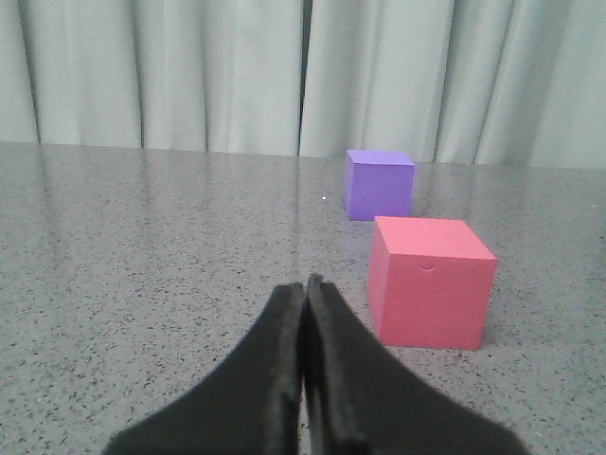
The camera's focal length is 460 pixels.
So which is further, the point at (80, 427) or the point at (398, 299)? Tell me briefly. I think the point at (398, 299).
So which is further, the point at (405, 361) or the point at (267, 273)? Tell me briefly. I think the point at (267, 273).
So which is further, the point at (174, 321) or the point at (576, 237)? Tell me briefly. I think the point at (576, 237).
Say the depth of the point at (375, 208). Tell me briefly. 18.5 inches from the camera.
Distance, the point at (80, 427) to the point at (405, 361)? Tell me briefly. They're about 6.5 inches apart.
